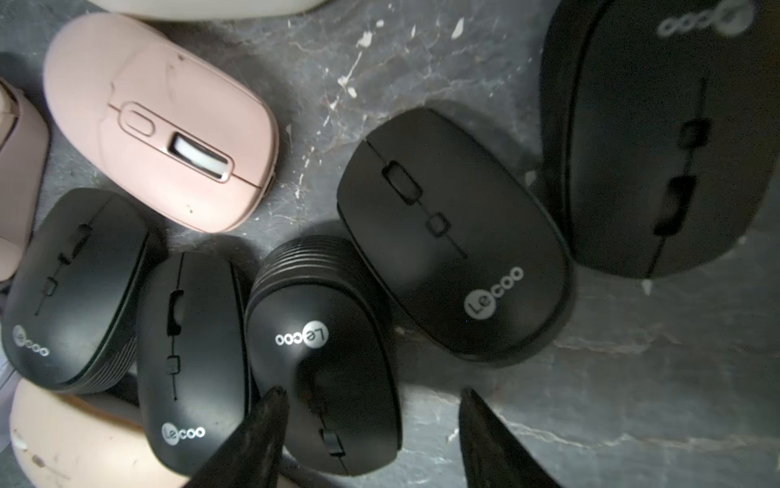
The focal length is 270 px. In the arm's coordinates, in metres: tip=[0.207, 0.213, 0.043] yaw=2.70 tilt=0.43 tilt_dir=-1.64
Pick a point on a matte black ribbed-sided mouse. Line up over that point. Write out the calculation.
Matte black ribbed-sided mouse: at (324, 350)
Going straight down, the gripper lands at: (381, 384)
Offset right in the picture ≈ -0.021 m
Offset up in the picture ≈ 0.013 m
Picture right, in the arm's axes = (cos(yaw), sin(yaw)) = (cos(2.70), sin(2.70)) = (-0.904, 0.427)
Picture up, in the arm's axes = (-sin(yaw), cos(yaw)) = (-0.427, -0.904)
Move = offset right × picture right + offset up × picture up = -0.021 × (-0.904, 0.427) + 0.013 × (-0.427, -0.904) = (0.013, -0.021) m
New position = tip + move = (0.207, 0.213) + (0.013, -0.021) = (0.220, 0.192) m
Distance to move = √(0.013² + (-0.021)²) = 0.025 m
Lined up before moving (within 0.02 m)? 0.025 ≥ 0.02, so no
